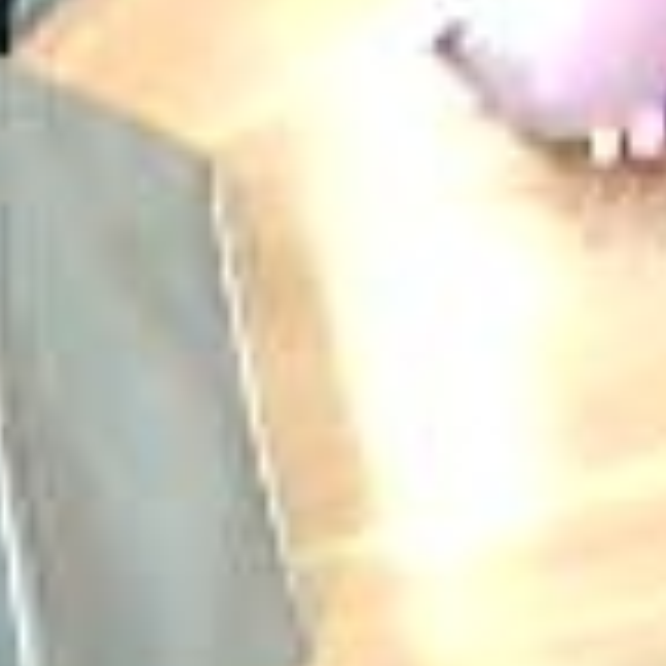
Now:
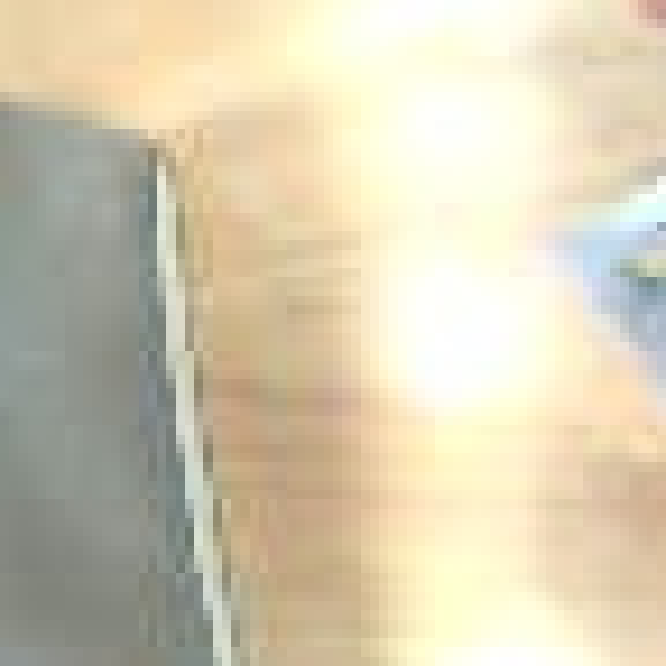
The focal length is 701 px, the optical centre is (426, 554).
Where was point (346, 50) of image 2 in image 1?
[297, 90]
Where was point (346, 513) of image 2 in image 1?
[311, 289]
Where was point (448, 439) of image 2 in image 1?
[356, 233]
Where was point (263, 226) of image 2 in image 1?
[263, 174]
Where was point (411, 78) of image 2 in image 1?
[326, 93]
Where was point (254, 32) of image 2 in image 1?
[253, 92]
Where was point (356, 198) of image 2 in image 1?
[306, 149]
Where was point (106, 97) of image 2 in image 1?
[173, 139]
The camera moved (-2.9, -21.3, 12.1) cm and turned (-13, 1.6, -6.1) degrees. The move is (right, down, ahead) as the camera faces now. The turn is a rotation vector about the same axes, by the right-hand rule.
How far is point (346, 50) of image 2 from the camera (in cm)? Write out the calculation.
In image 1: (297, 90)
Lens distortion: too large to triangulate
Depth by eye ≈ 16.3 cm
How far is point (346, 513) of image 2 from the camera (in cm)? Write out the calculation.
In image 1: (311, 289)
Lens distortion: too large to triangulate
Depth by eye ≈ 19.3 cm
